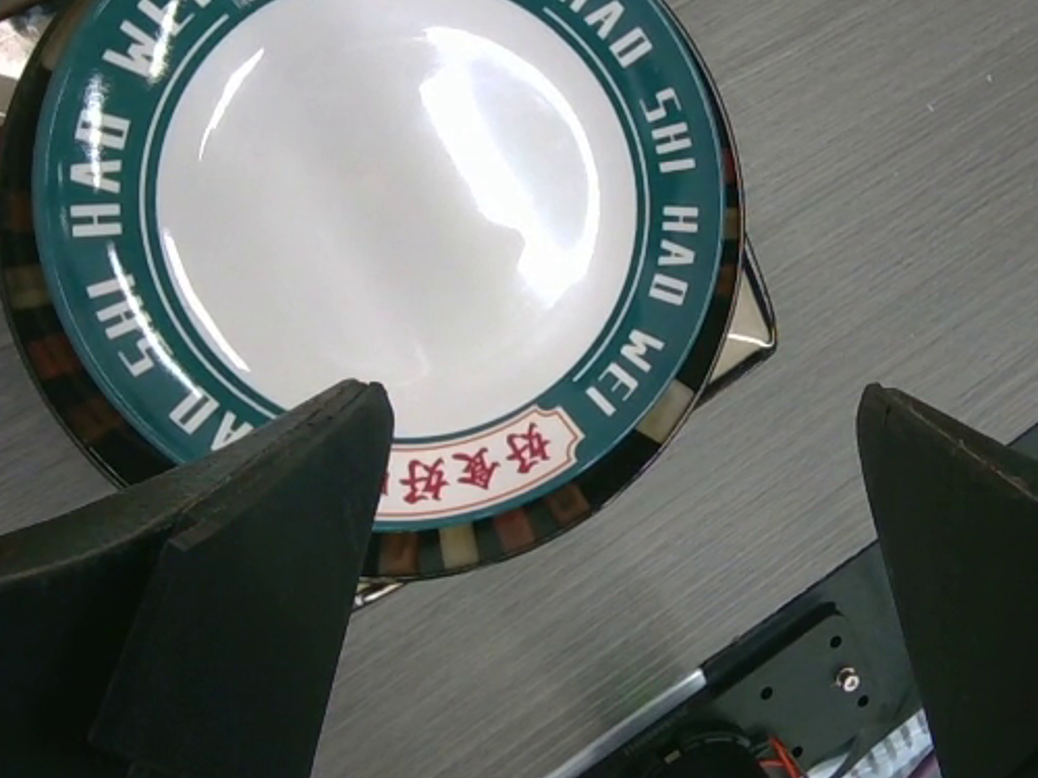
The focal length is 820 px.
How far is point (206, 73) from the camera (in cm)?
22.9
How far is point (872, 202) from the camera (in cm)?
35.2
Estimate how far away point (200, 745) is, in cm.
8.4
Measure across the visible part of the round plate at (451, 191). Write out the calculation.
Real size: about 19.9 cm
Opposite edges: (52, 80), (710, 297)
Size in pixels = sqrt((710 - 52)^2 + (297 - 80)^2) = 693 px
